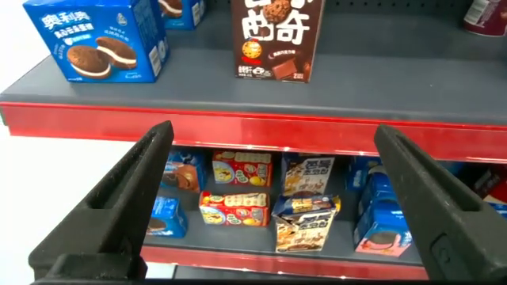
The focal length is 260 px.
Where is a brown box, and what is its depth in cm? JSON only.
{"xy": [272, 39], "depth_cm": 27.5}
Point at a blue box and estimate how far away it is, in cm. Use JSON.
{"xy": [100, 39], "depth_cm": 27.1}
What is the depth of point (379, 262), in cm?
54.6
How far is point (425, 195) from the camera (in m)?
0.09
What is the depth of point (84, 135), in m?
0.30
